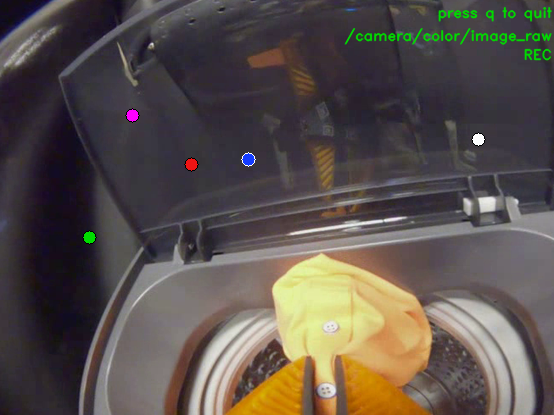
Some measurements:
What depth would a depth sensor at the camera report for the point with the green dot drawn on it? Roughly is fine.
11 inches.
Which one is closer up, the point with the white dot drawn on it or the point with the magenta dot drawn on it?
The point with the white dot drawn on it.
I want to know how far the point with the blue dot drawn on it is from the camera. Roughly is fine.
8 inches.
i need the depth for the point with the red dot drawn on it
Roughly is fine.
9 inches.
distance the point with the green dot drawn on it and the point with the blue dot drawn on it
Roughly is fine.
9 inches.
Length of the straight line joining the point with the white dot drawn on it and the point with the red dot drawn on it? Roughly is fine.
9 inches.
